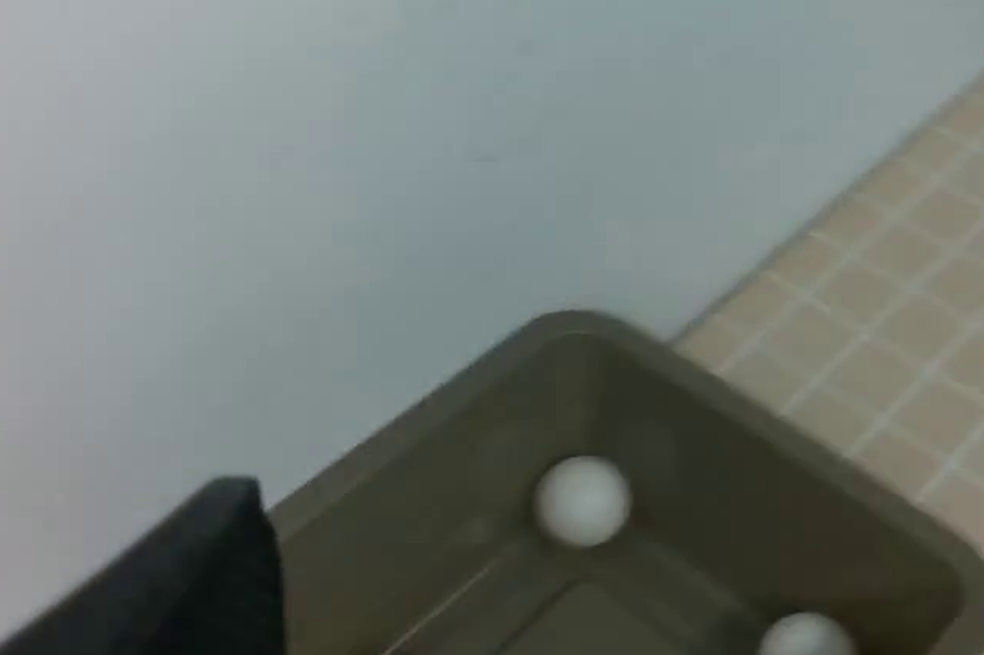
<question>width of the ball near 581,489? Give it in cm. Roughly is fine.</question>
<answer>Looks like 4 cm.</answer>
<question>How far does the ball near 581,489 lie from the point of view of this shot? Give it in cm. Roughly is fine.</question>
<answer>Its depth is about 61 cm.</answer>
